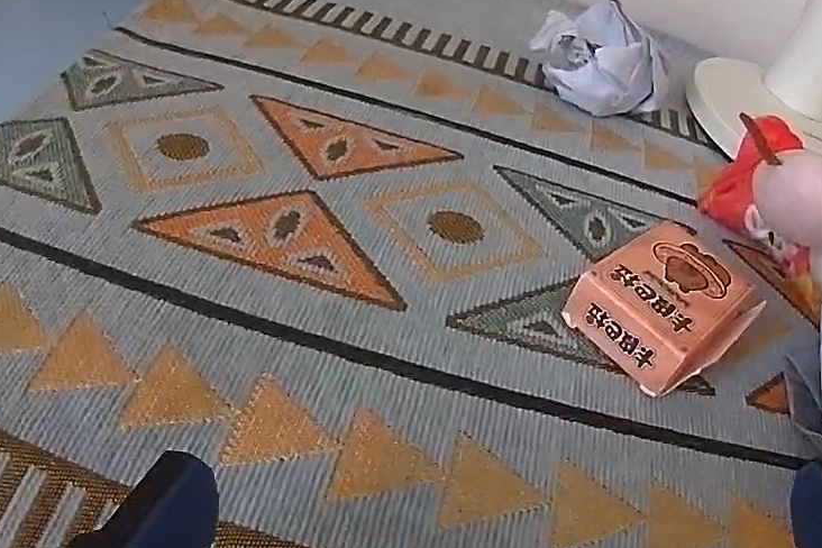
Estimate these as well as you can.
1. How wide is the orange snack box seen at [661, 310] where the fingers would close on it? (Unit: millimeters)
47 mm.
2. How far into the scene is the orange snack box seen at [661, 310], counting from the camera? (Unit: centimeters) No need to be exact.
20 cm.
